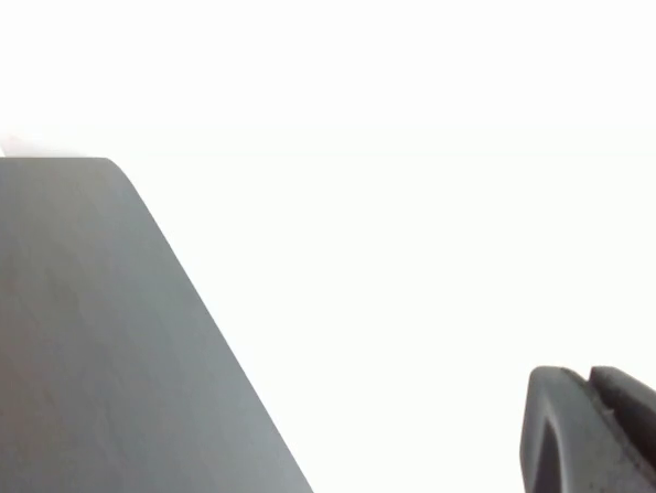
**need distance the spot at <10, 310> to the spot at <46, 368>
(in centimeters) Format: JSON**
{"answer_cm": 3}

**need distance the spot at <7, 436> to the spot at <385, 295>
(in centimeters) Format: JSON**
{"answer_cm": 40}

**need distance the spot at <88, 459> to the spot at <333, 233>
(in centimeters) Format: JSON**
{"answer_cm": 33}

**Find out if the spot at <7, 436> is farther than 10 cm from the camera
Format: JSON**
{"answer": true}

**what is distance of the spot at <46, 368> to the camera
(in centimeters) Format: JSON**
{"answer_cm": 29}

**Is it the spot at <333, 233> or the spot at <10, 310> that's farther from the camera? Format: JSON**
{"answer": "spot at <333, 233>"}

